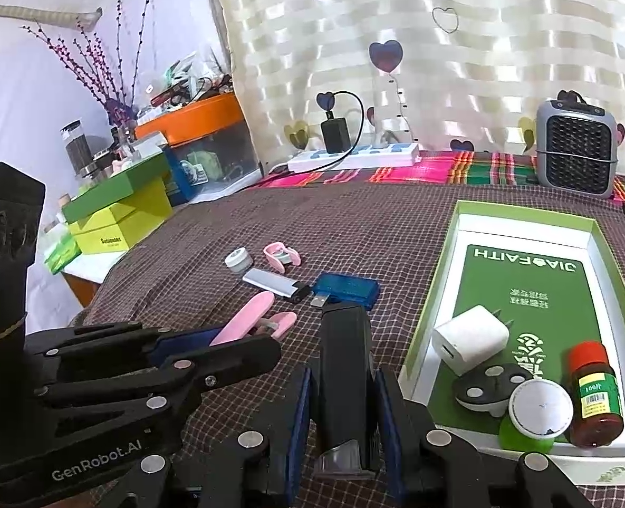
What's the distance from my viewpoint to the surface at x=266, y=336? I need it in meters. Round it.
0.14 m
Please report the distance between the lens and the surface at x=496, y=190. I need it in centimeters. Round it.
38 cm
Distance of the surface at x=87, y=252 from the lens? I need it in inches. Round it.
26 in
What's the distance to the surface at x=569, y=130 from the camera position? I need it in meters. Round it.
0.29 m
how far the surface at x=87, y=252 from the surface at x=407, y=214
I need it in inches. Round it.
29 in
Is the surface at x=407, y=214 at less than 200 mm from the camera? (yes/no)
No
